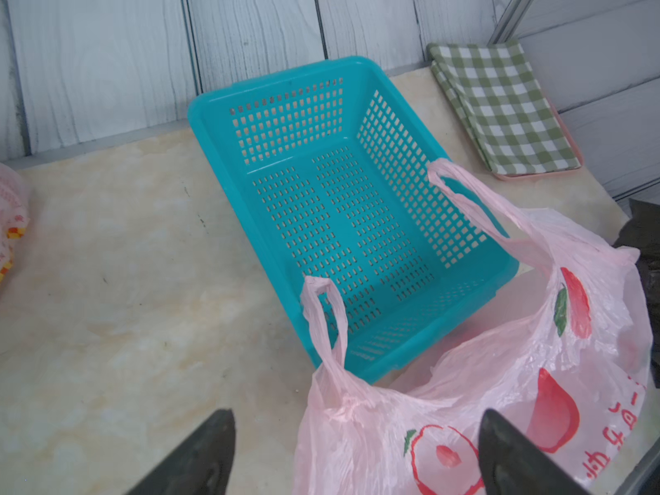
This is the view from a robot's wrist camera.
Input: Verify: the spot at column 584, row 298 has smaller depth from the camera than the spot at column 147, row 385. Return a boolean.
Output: true
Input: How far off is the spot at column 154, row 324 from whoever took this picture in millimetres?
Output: 324
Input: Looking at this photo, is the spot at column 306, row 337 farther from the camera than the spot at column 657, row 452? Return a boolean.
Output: false
